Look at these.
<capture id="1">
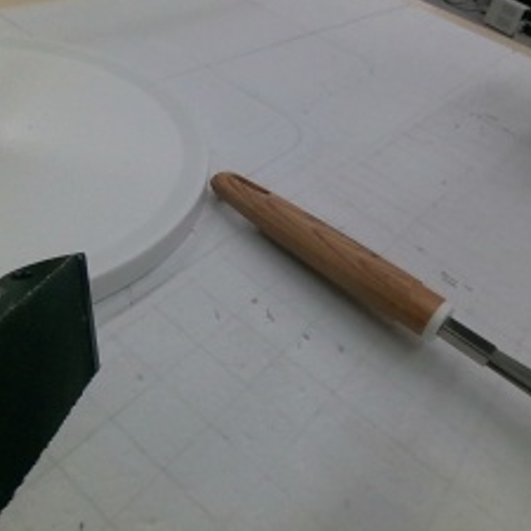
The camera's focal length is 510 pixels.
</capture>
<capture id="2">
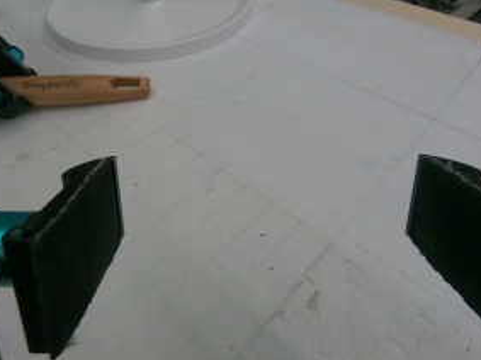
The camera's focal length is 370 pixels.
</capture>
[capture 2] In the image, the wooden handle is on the left.
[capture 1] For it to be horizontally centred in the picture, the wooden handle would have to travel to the left.
